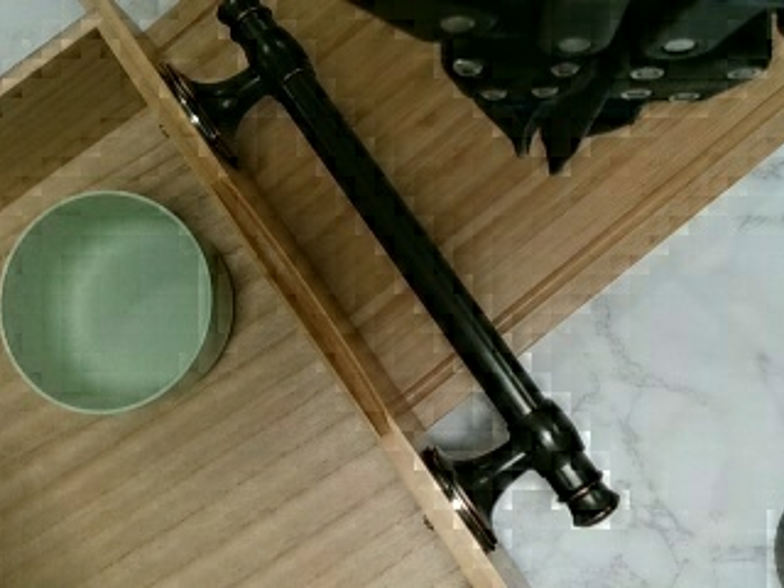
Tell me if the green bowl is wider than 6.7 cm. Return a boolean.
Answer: true
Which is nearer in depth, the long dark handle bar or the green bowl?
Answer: long dark handle bar
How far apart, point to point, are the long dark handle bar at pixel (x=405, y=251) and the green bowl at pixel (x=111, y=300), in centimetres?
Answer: 17.5
